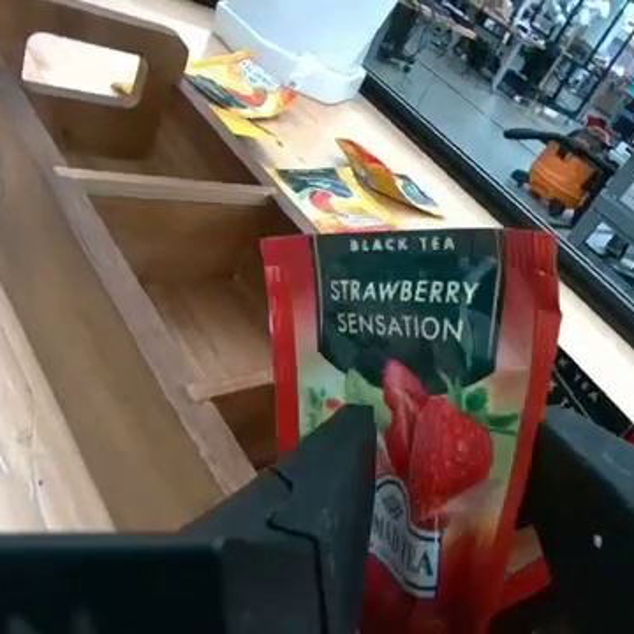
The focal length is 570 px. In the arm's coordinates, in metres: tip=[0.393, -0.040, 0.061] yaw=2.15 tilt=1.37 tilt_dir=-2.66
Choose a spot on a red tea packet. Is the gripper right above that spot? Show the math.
Red tea packet: at (416, 310)
Where the gripper would land: (310, 605)
Offset right in the picture: about -0.017 m (as if seen from straight overhead; perspective puts the point's pixel right of the landing spot)
Offset up in the picture: about -0.004 m
Picture right, in the arm's axes = (cos(yaw), sin(yaw)) = (cos(2.15), sin(2.15)) = (-0.547, 0.837)
Picture up, in the arm's axes = (-sin(yaw), cos(yaw)) = (-0.837, -0.547)
Move = offset right * picture right + offset up * picture up = -0.017 * (-0.547, 0.837) + (-0.004) * (-0.837, -0.547) = (0.013, -0.012) m
Target = tip + move = (0.393, -0.040) + (0.013, -0.012) = (0.406, -0.052) m
Length of the move = sqrt(0.013^2 + (-0.012)^2) = 0.018 m
Lined up (within 0.02 m)? 0.018 < 0.02, so yes
